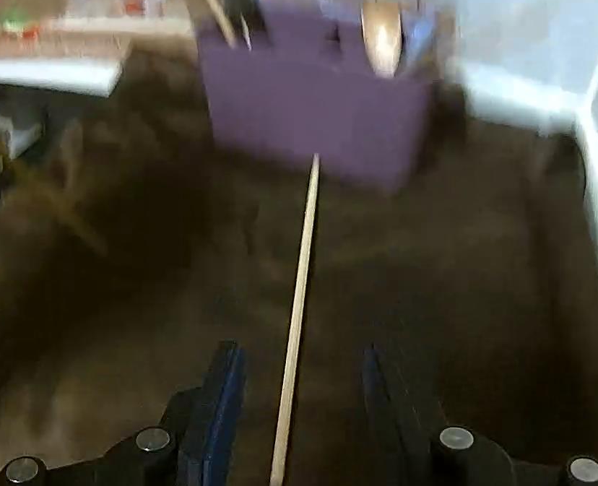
Query: Is the brown cloth at x=487, y=298 more in the foreground than the purple holder at x=320, y=109?
Result: yes
Query: Is the gap between the camera and the spot at pixel x=448, y=80 smaller than 90 cm?
Result: yes
Query: Let me know the depth of the spot at pixel x=37, y=223.
Result: 30.7 cm
